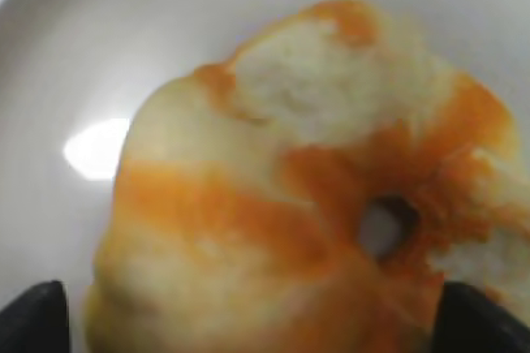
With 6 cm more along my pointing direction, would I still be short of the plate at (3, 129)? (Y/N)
N
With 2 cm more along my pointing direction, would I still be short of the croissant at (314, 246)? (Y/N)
N
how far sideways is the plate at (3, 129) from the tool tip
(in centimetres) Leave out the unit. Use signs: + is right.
-5.5
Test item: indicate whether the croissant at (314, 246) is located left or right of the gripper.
right
